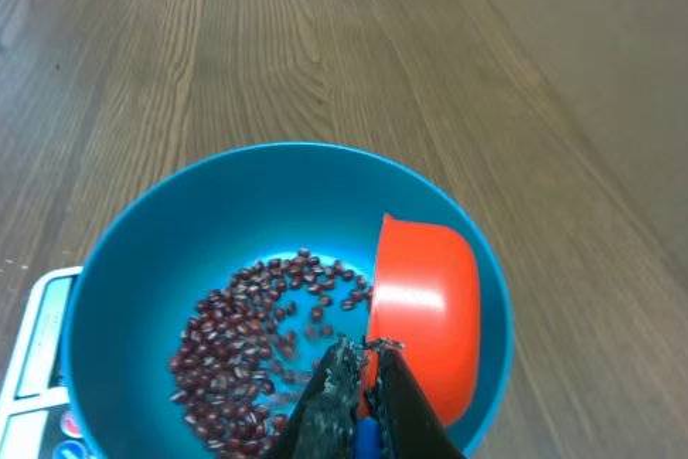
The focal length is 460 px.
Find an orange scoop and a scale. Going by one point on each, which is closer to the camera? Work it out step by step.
Orange scoop: pixel (425, 310), depth ~ 11.8 cm
Scale: pixel (34, 431), depth ~ 20.8 cm
Depths: 11.8 < 20.8
Closer to the camera: orange scoop
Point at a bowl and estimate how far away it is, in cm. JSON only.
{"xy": [268, 199], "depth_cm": 24.7}
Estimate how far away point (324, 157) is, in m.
0.236
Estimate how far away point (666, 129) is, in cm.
36.3
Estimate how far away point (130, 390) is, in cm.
18.1
